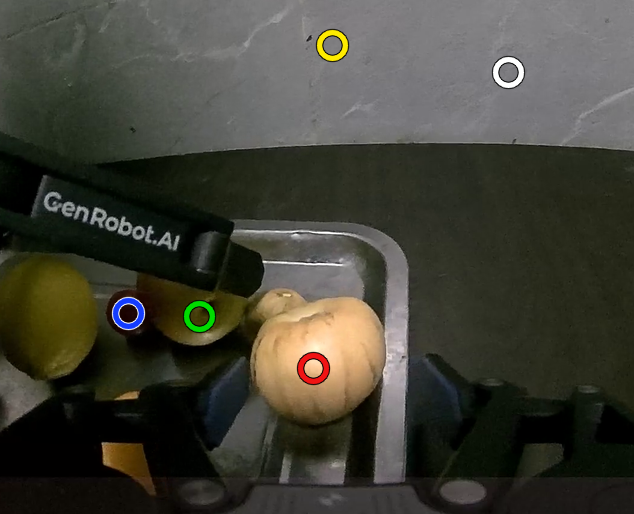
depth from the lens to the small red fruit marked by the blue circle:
185mm.
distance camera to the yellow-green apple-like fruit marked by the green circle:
173mm.
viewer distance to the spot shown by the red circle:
117mm.
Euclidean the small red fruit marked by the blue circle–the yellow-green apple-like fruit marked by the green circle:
40mm.
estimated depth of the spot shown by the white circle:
246mm.
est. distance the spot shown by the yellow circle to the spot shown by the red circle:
210mm.
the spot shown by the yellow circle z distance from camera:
249mm.
